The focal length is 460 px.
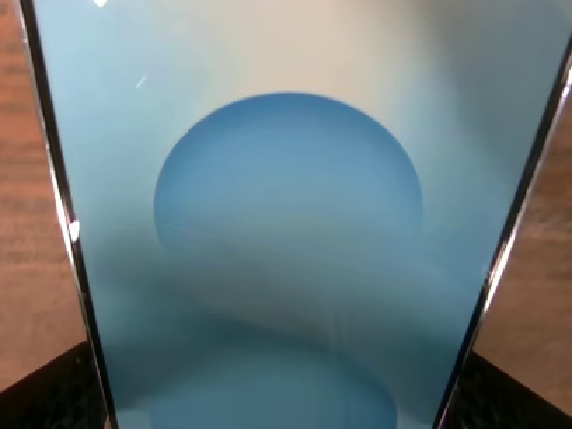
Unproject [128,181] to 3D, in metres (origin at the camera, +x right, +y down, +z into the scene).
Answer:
(-0.023, -0.005, 0.067)

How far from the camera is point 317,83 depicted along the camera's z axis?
6.0cm

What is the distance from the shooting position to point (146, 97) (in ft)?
0.201

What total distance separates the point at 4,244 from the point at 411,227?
7.3 centimetres

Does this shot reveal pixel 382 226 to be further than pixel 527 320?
No

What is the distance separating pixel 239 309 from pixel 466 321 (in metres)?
0.040

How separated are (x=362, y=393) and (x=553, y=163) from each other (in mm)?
53

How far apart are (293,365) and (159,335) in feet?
0.082

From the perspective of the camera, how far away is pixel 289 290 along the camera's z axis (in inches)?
2.98

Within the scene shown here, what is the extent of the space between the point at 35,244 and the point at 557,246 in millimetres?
96

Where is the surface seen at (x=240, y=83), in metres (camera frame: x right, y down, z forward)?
(-0.006, -0.018, 0.060)

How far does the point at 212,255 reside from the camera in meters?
0.072

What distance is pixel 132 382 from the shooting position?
0.087 metres

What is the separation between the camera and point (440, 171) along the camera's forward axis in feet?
0.218

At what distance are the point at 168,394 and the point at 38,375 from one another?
0.024 m

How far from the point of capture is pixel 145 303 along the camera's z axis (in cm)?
7.7

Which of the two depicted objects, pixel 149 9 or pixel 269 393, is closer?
pixel 149 9

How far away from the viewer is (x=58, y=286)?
3.46 inches

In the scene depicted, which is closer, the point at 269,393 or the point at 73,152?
the point at 73,152

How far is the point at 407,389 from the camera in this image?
0.088 m

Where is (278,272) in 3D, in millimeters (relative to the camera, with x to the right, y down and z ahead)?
(-1, 9, 74)
